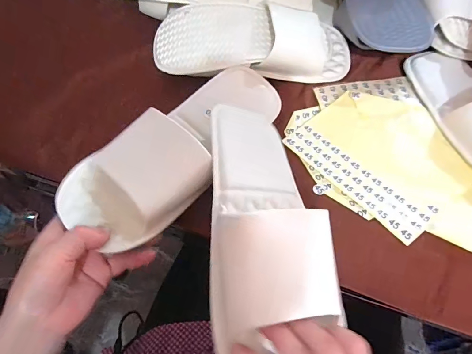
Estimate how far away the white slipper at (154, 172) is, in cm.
34.9
